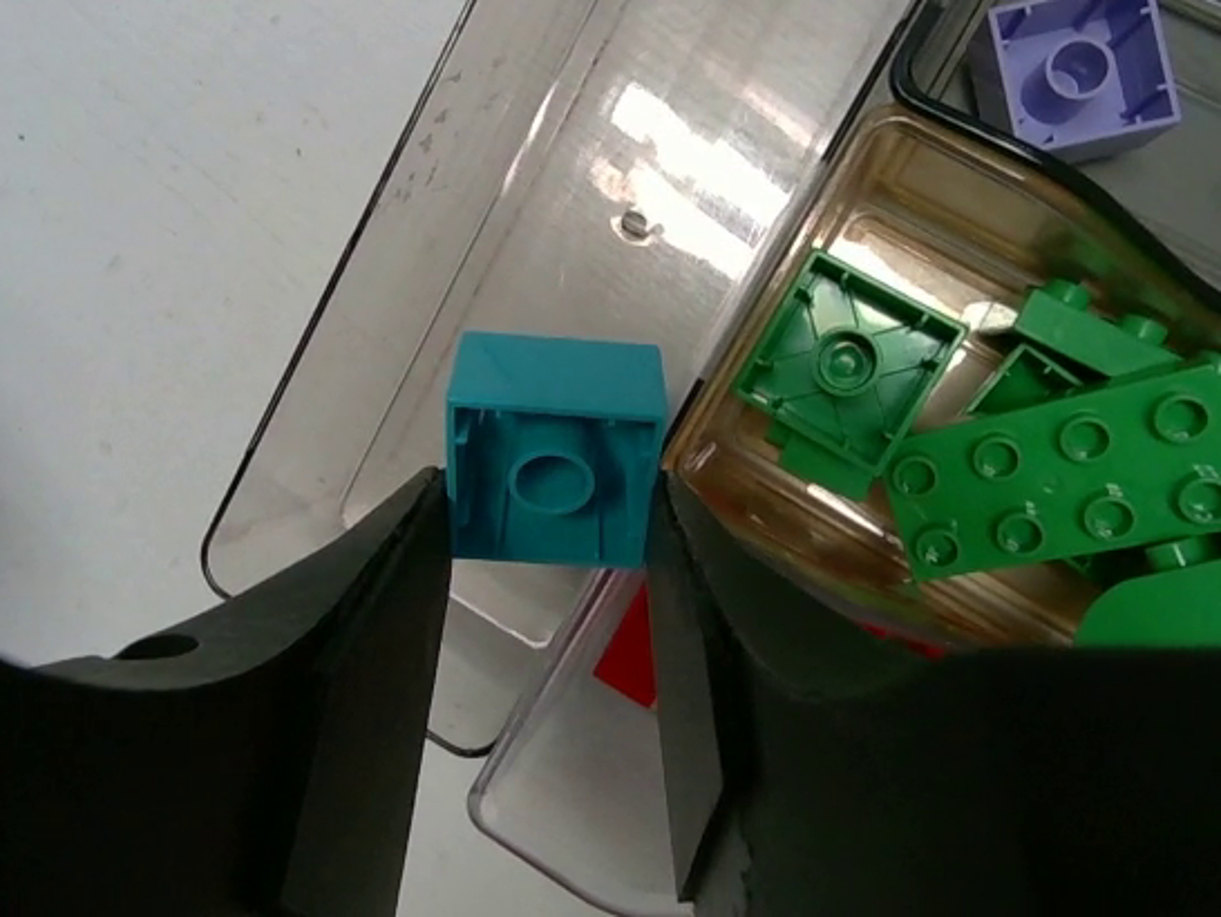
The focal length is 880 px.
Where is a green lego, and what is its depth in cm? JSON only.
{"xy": [846, 363], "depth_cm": 16.6}
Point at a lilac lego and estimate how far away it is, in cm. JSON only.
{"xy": [1070, 68], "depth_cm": 18.2}
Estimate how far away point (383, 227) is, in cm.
18.5
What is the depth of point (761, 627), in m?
0.083
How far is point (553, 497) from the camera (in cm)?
13.9
